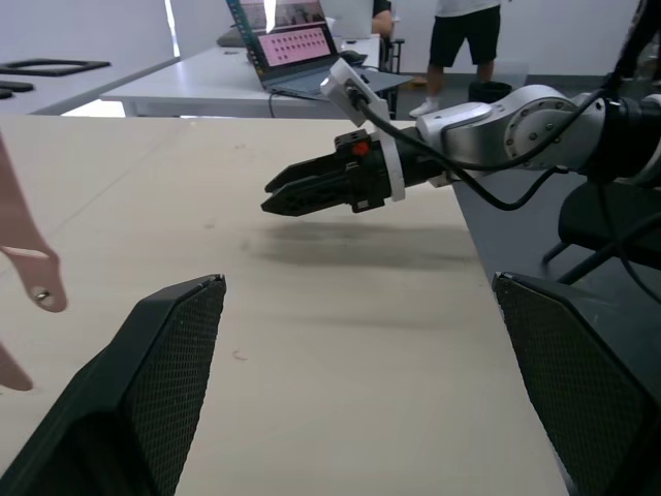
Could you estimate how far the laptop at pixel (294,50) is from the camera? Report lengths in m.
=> 1.079
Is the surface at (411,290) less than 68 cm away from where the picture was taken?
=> yes
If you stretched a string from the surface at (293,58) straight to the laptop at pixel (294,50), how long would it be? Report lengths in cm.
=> 2.8
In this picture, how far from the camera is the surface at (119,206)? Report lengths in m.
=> 0.413
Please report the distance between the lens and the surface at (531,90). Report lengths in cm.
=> 30.6
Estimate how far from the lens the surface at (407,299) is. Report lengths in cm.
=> 29.1
